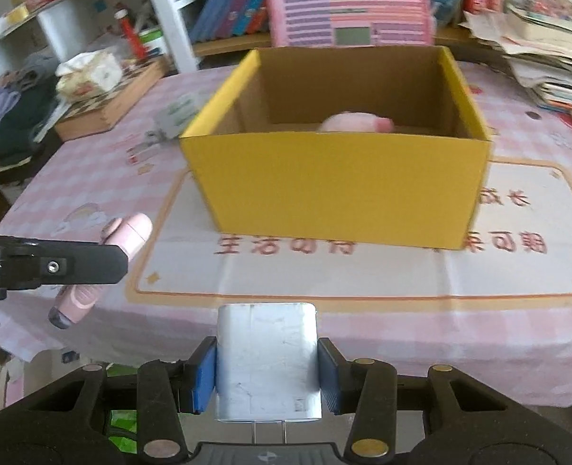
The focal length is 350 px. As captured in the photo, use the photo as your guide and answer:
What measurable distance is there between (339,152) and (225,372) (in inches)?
7.20

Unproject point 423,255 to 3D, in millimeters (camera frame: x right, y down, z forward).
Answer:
(125, 19, 306)

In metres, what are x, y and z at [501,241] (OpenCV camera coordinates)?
(0.211, 0.004, 0.301)

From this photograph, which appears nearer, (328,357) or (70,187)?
(328,357)

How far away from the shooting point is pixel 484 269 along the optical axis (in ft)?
0.932

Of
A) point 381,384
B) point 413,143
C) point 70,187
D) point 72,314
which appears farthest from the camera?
point 70,187

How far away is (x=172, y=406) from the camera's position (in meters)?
0.068

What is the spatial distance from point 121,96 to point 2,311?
471mm

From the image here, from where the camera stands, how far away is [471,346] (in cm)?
24.3

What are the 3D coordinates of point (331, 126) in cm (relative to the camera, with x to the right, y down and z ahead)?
(4.5, -10.3, 33.4)

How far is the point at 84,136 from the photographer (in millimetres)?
624

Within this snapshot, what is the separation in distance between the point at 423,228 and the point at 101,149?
21.26 inches

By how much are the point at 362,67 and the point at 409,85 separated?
62mm

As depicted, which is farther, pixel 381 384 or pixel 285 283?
pixel 285 283

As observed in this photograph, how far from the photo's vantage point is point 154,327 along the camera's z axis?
0.315 metres

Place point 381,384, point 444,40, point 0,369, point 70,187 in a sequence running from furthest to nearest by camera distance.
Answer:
point 0,369 > point 444,40 > point 70,187 > point 381,384

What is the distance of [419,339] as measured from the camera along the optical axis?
0.253 metres

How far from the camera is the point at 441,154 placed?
23.3cm

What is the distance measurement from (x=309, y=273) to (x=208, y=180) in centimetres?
12.1

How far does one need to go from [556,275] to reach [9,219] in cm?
77.5

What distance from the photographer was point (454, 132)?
1.075ft

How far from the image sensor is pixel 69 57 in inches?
32.51

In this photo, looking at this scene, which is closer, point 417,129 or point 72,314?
point 72,314
